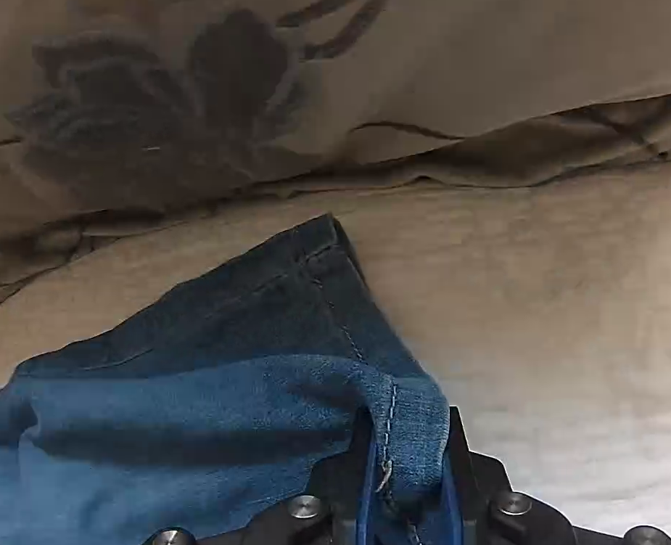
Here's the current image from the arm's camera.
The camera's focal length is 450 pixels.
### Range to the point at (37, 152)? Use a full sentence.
The distance from the camera to the point at (37, 152) is 6.9 inches.

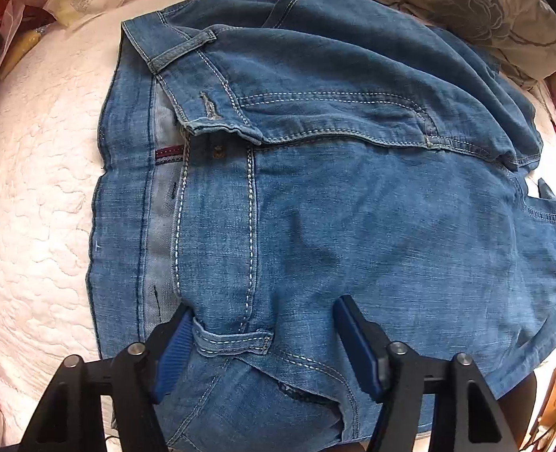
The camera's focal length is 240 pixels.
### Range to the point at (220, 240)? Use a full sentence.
The distance from the camera to the point at (220, 240) is 4.6 inches.

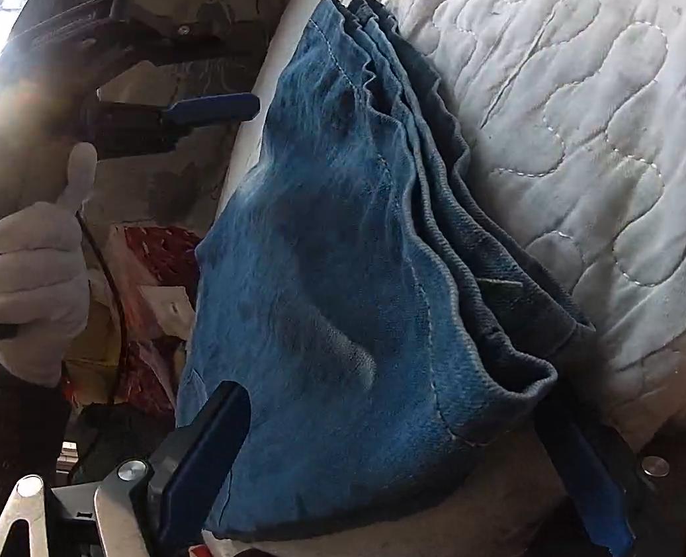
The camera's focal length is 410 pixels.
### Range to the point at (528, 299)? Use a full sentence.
The distance from the camera to the point at (528, 299) is 3.1 inches.

